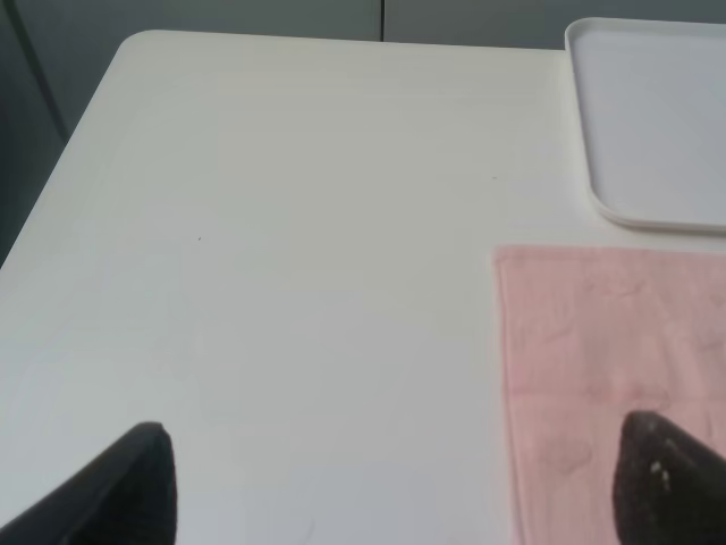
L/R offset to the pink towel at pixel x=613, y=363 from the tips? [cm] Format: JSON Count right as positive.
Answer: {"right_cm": 13.2}
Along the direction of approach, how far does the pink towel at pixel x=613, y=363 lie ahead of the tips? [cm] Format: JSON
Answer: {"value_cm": 22.8}
